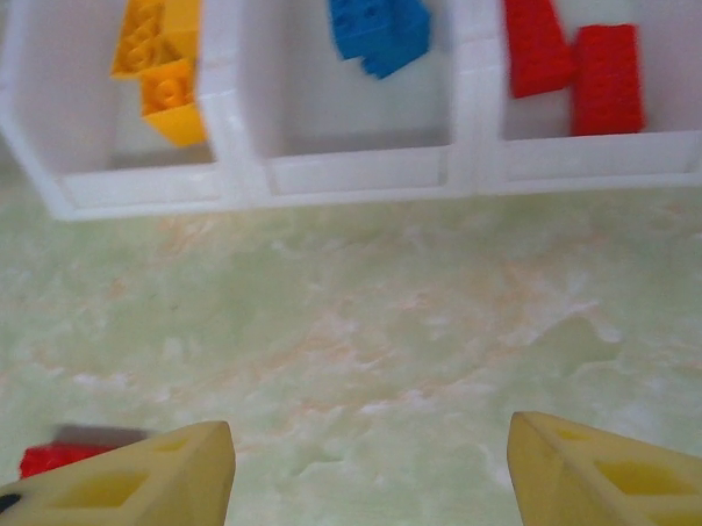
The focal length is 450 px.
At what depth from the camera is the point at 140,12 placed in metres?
0.297

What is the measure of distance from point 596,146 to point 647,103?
0.077m

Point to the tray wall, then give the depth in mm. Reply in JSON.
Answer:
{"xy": [358, 173], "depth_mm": 235}

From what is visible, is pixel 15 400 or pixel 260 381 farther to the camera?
pixel 15 400

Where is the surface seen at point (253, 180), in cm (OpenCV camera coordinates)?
(-5.1, -4.4, 24.0)

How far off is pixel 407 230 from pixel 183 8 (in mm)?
197

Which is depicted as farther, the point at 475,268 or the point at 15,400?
the point at 15,400

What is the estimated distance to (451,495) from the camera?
9.21 inches

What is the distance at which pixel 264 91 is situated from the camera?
0.249 m

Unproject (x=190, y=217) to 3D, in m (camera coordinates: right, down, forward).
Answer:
(-0.102, -0.029, 0.290)

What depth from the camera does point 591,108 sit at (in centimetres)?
24.1

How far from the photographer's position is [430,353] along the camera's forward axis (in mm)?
250

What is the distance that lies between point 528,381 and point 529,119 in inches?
6.00

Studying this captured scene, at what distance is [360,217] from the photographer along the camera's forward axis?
272 millimetres

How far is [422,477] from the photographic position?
0.780 ft

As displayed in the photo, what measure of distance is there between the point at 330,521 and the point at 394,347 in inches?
3.86

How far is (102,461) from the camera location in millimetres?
74

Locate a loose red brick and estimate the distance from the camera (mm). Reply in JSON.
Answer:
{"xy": [57, 456], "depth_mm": 248}

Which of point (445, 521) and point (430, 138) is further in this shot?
point (430, 138)
